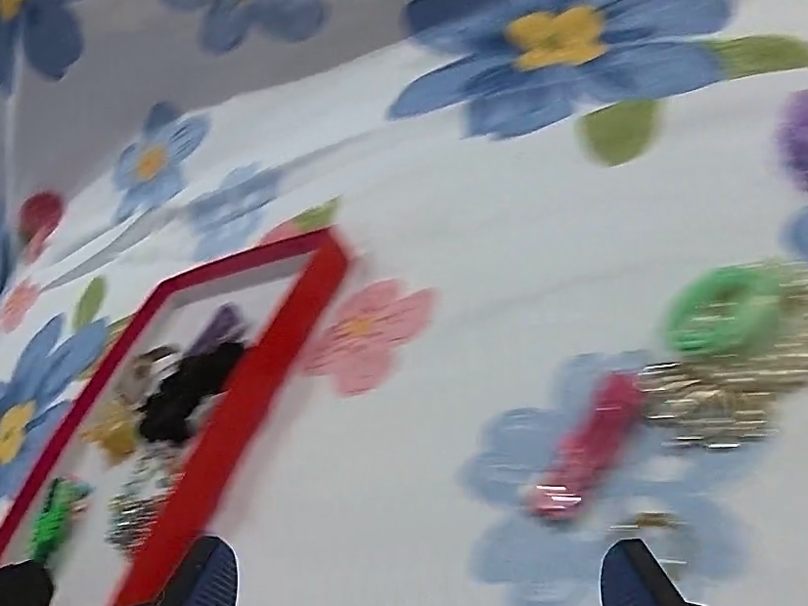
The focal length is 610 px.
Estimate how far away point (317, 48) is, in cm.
49.1
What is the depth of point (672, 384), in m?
0.21
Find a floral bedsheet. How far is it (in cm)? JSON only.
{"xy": [528, 8], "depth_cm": 42.7}
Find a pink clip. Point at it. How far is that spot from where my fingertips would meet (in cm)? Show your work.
Where the fingertips would meet: pixel (418, 552), depth ≈ 12.9 cm
Pink clip: pixel (588, 449), depth ≈ 20.7 cm
Ahead = object depth - fingertip depth = 20.7 - 12.9 = 7.8 cm
Right of the fingertips ≈ 6.1 cm
Down from the fingertips ≈ -1.4 cm
Distance = √(ahead² + right² + down²) = √(7.8² + 6.1² + (-1.4)²) = 10.0 cm
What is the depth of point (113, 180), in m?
0.60
